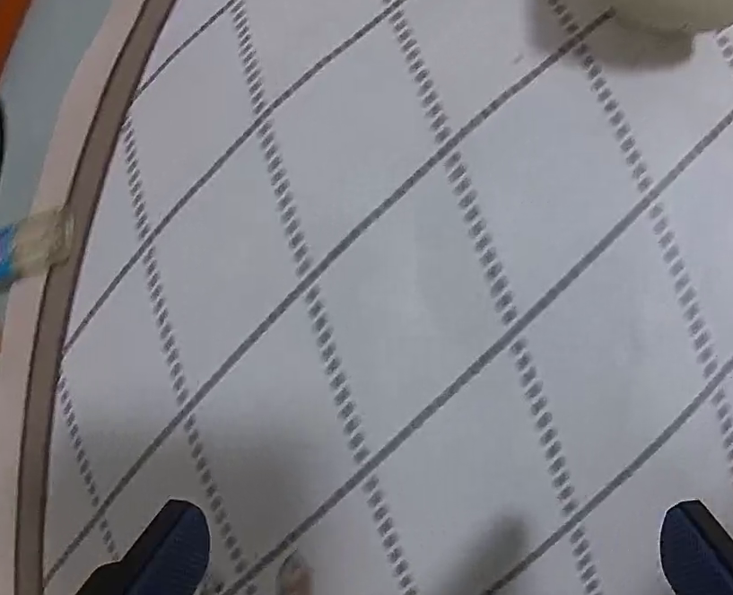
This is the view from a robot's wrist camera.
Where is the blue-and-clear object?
at the left border of the patterned surface
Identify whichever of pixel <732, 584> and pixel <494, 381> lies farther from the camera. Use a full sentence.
Ranking pixel <732, 584> and pixel <494, 381> by depth, the farther comes out as pixel <494, 381>.
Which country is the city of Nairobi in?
Nairobi is in Kenya.
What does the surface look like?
It is a white surface with grey solid and dashed lines and a brownish border.
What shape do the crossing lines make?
The crossing lines form diamond shapes.
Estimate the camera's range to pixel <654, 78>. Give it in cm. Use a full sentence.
From where the picture was taken, pixel <654, 78> is about 15.6 centimetres away.
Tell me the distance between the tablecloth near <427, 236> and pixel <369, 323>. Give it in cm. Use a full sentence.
The real-world distance between the tablecloth near <427, 236> and pixel <369, 323> is approximately 3.2 centimetres.
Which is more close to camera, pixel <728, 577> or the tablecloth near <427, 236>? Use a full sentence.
Between pixel <728, 577> and the tablecloth near <427, 236>, the one more in the foreground is pixel <728, 577>.
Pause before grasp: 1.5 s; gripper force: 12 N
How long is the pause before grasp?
The pause before grasp is 1.5 s.
